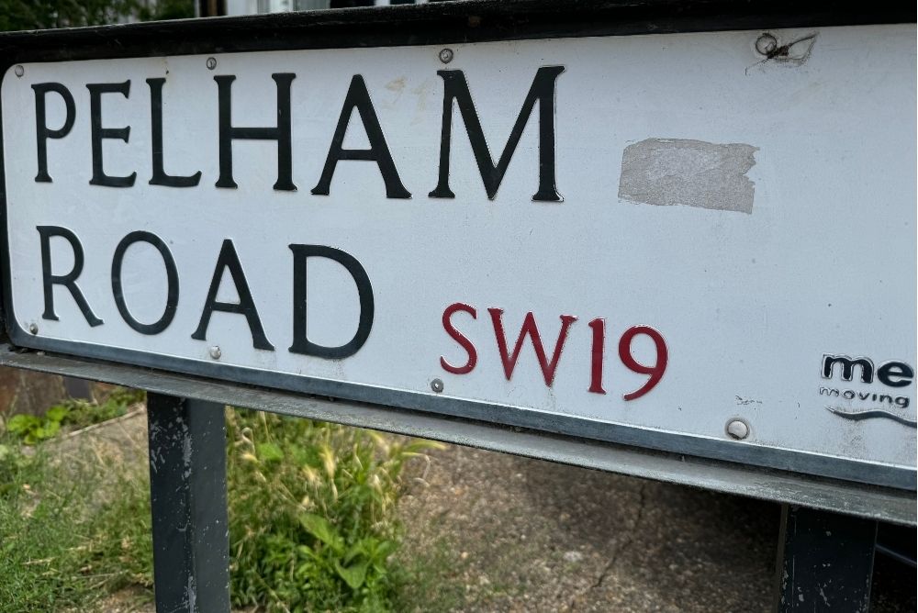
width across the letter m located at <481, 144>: 4 inches
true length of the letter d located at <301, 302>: 3 inches
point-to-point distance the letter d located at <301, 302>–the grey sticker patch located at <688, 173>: 12 inches
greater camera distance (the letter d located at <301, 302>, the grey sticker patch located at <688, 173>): the letter d
